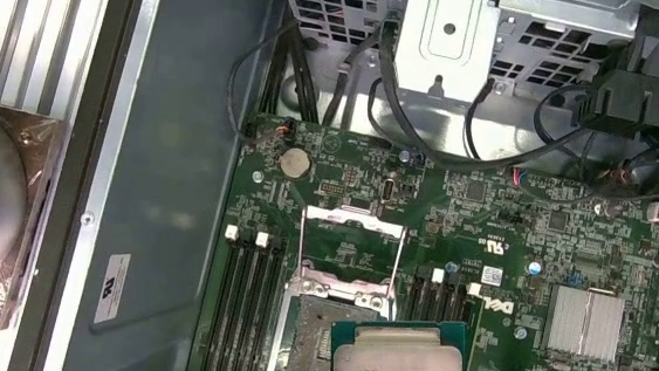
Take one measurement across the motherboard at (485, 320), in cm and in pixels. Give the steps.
True span ≈ 30.2 cm
Edge pixels: (210, 269), (657, 353)
Span in pixels = √((657 - 210)² + (353 - 269)²) = 455 px
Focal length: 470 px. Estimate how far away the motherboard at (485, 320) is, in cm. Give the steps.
Distance from the camera = focal length × true span / span in pixels = 470 × 30.2 / 455 = 31.2 cm
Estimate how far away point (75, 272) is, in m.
0.165
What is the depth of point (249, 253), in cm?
30.9
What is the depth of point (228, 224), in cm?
31.5
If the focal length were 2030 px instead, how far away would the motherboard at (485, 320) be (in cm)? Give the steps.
Distance from the camera = focal length × true span / span in pixels = 2030 × 30.2 / 455 = 134.7 cm
